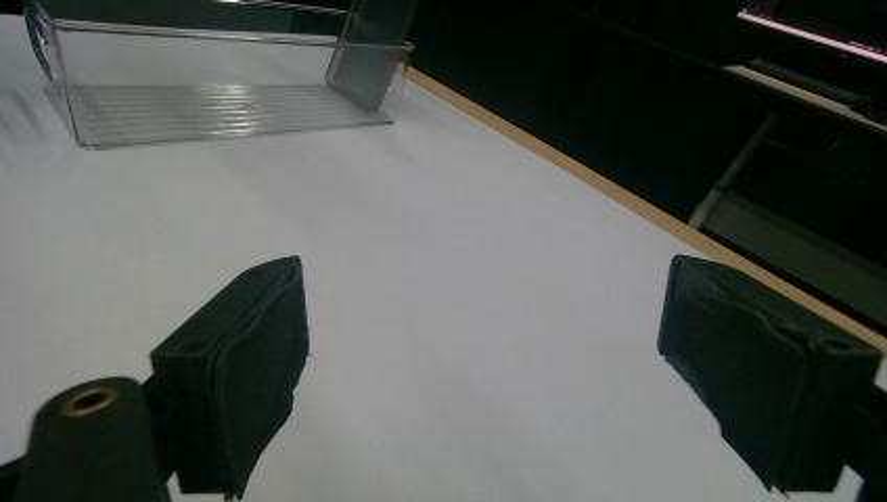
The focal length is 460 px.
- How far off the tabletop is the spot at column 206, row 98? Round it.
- 3 cm.
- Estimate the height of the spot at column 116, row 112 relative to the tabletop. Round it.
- 2 cm.
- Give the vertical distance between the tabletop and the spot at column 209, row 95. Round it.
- 3 cm.
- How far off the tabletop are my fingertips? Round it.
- 10 cm.
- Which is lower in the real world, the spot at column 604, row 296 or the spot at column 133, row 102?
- The spot at column 604, row 296.
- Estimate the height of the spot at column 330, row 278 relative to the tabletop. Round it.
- 0 cm.
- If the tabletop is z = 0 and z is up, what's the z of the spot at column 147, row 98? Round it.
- 3 cm.
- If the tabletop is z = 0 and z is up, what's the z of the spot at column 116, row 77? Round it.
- 4 cm.
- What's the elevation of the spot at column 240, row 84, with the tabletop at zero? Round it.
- 4 cm.
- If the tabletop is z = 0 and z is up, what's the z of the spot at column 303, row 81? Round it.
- 4 cm.
